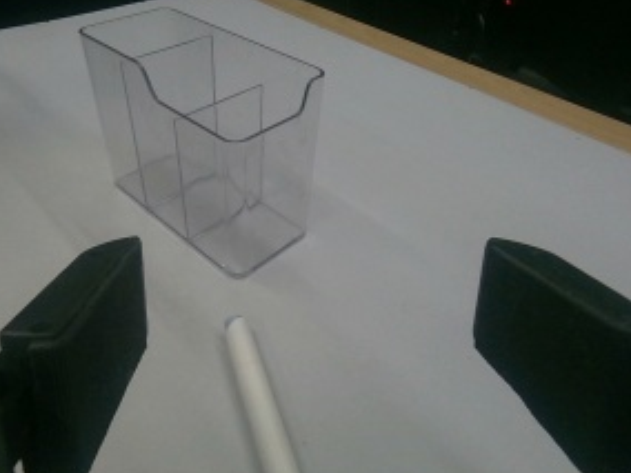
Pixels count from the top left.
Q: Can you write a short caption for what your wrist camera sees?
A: A clear divided container and a white stick-like object sit on a pale tabletop in front of a dark gripper.
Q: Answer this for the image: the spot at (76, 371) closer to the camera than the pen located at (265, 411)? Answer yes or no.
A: Yes
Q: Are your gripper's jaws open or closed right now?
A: They are open.
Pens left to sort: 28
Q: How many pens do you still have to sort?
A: I have 28 pens left to sort.
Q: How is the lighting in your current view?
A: The lighting is fairly dim, leaving the white surface looking grey.
